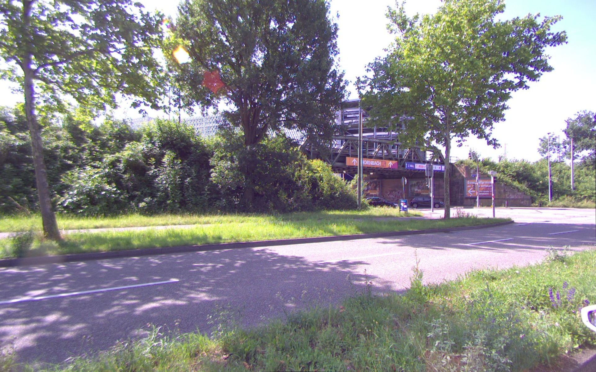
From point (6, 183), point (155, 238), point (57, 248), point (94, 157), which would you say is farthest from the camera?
point (94, 157)

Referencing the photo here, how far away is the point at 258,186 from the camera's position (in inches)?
910

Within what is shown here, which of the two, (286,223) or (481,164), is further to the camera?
(481,164)

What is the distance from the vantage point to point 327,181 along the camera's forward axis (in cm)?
2664

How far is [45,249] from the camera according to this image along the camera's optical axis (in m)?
7.16

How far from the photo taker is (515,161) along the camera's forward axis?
4891 cm

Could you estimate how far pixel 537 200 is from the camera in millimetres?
43786

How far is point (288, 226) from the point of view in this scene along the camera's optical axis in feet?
37.0

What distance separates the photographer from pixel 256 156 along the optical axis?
23.0 meters

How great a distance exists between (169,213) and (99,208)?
12.0 ft

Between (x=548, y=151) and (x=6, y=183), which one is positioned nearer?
(x=6, y=183)

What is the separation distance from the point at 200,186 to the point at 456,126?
18324mm

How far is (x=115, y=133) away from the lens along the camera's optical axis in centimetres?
2431

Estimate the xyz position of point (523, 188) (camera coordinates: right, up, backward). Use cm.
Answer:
(3292, -9, -4505)

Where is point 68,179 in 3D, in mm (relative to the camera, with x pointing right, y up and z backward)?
(-13130, 472, -17339)

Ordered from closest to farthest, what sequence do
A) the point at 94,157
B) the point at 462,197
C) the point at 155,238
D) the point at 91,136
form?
1. the point at 155,238
2. the point at 94,157
3. the point at 91,136
4. the point at 462,197

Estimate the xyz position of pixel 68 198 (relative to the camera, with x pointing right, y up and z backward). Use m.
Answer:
(-12.45, -0.55, -16.43)

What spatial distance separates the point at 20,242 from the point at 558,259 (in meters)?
11.4

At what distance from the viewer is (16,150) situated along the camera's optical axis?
60.1 feet

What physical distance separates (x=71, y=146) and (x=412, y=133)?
937 inches

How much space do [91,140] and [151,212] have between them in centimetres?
837

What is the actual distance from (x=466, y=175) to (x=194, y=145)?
41.3 m

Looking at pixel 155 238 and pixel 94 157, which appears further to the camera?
pixel 94 157
